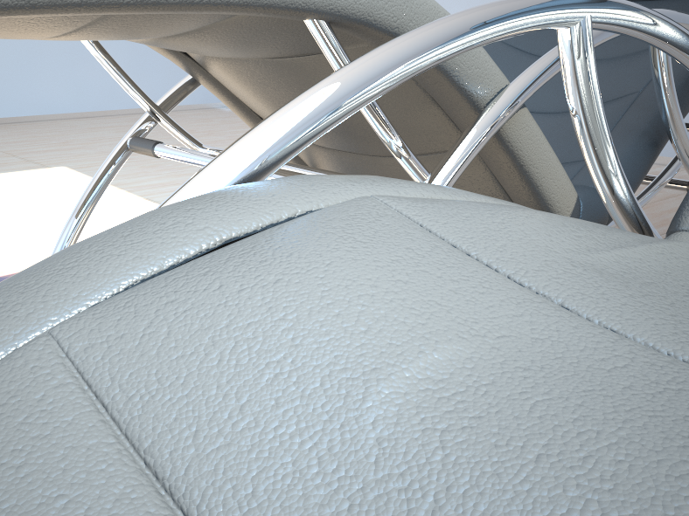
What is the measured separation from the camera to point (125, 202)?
2912 mm

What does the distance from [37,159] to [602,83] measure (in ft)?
9.98

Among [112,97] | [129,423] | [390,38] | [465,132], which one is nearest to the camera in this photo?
[129,423]

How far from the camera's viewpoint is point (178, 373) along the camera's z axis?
288mm

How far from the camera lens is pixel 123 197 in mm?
3001

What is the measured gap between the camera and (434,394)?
267 mm

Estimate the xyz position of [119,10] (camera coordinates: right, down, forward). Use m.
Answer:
(-0.21, -0.23, 0.72)

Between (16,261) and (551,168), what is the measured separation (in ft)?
5.21

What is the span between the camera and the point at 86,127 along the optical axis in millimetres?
5118

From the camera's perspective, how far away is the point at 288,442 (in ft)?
0.84

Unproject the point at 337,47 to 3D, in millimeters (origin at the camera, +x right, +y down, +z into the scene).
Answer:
(-9, -242, 890)

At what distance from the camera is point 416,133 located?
1200 millimetres

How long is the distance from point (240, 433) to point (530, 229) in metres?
0.23

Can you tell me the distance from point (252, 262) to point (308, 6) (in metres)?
0.56

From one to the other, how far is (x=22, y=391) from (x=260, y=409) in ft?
0.31

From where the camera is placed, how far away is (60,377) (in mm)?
296

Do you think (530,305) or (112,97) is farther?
(112,97)

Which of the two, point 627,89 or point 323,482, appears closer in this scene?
point 323,482

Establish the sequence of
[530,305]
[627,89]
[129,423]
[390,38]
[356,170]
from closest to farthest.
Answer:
[129,423]
[530,305]
[390,38]
[356,170]
[627,89]

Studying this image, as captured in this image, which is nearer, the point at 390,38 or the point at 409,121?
the point at 390,38

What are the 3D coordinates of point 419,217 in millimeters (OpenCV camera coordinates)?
(40, -22, 421)

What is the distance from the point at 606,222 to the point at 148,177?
8.07ft

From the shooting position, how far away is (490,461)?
0.24 m
